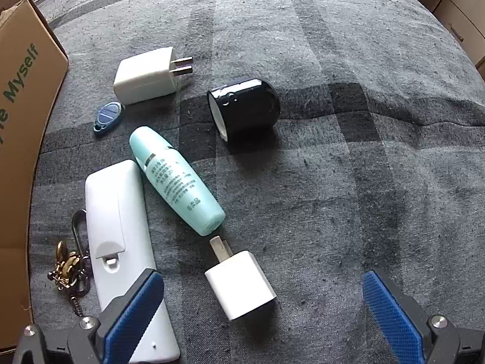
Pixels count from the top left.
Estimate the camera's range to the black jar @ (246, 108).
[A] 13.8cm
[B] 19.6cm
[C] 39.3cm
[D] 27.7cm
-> [A]
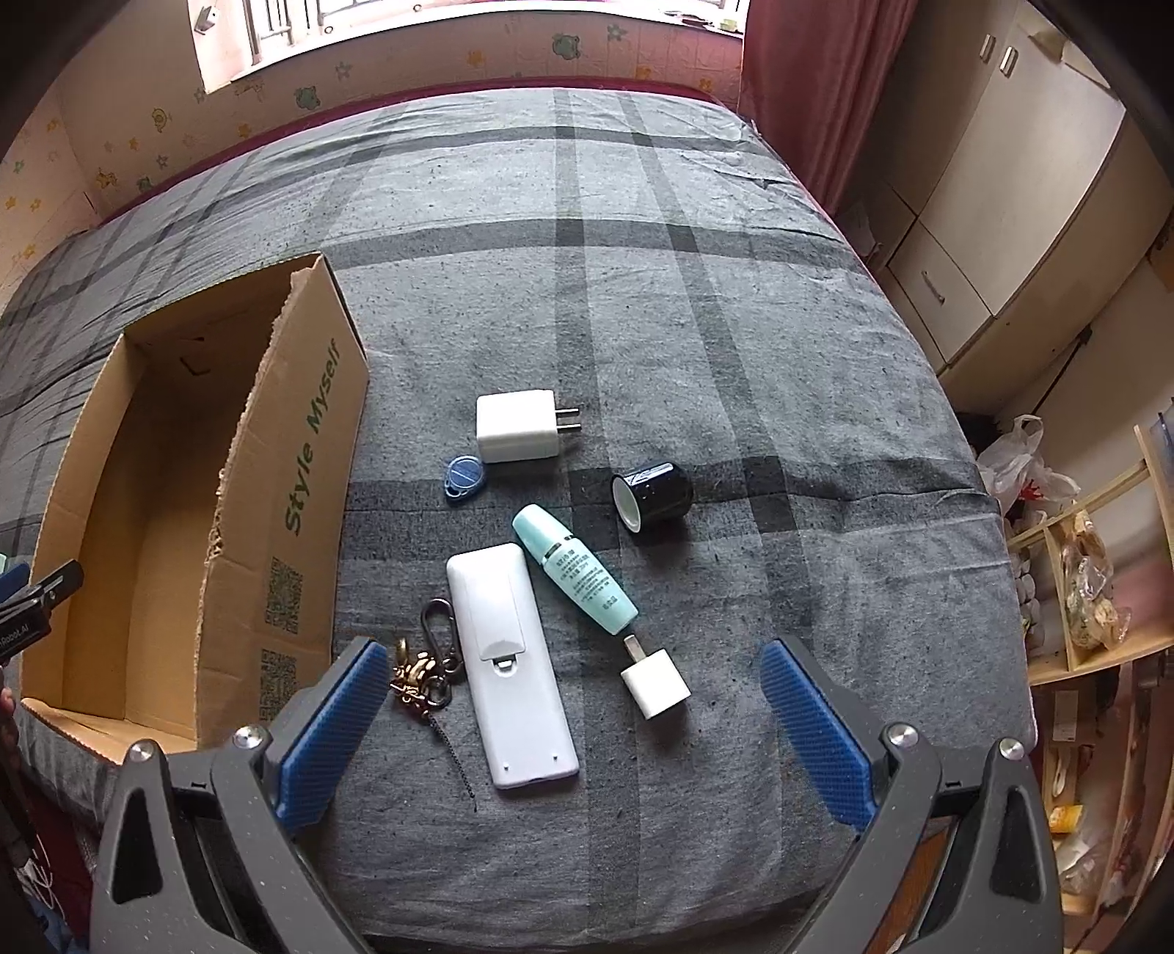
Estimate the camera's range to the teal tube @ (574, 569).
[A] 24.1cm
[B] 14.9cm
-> [A]
